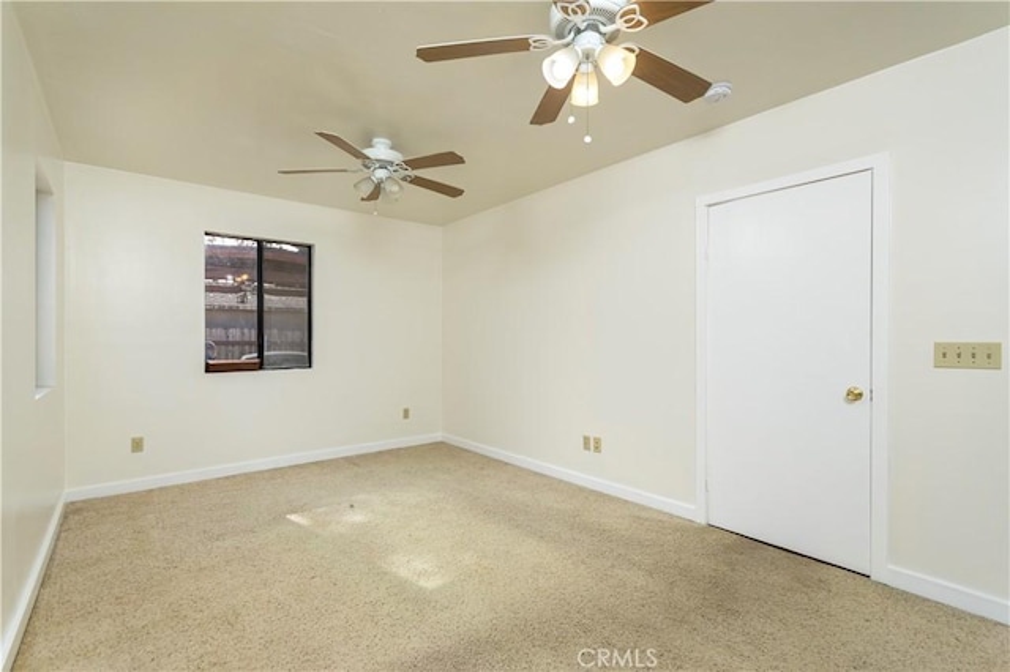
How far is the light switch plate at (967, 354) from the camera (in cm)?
217.4
